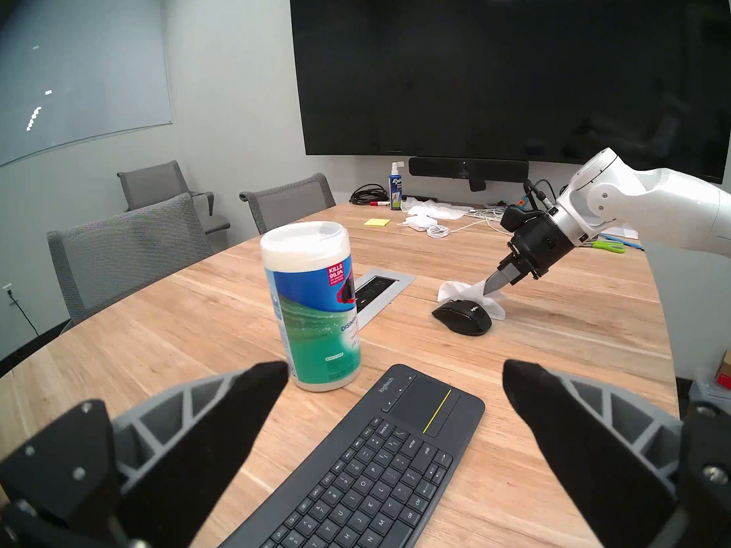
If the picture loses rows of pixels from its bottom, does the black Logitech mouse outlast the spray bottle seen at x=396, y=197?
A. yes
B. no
B

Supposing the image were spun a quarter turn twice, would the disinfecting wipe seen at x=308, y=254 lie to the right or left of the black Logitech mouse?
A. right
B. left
A

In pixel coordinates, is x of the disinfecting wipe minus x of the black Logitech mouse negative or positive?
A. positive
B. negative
B

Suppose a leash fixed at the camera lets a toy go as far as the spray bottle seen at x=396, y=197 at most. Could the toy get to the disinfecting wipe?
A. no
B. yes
B

